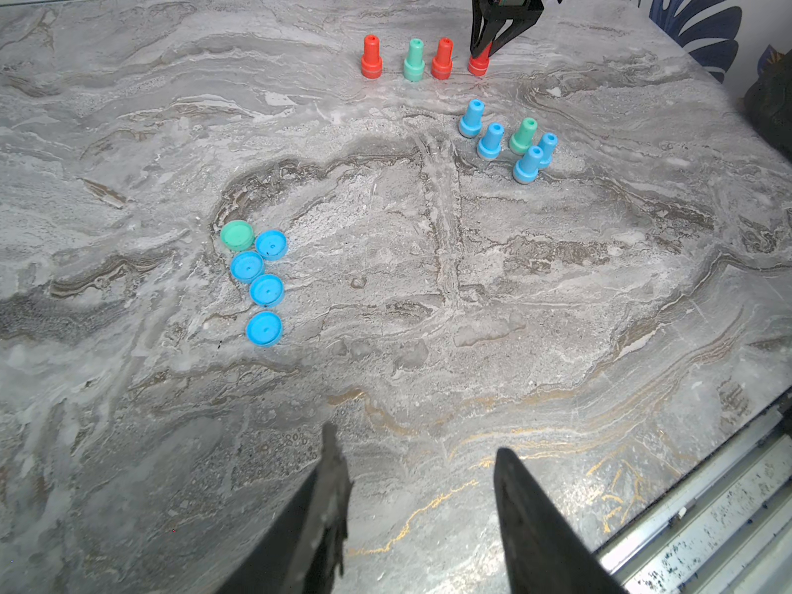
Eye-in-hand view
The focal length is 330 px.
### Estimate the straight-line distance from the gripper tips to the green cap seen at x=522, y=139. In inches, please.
about 14.2 inches

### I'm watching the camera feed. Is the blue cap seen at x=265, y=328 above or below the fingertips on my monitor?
above

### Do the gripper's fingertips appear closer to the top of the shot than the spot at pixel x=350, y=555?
yes

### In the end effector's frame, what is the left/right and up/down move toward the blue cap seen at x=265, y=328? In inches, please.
left: 4.9 inches, then down: 2.5 inches

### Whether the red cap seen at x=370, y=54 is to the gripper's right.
no

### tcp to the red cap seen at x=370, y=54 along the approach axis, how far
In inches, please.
about 15.8 inches

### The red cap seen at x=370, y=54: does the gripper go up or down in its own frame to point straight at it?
up

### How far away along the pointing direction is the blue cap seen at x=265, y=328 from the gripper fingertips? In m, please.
about 0.157 metres

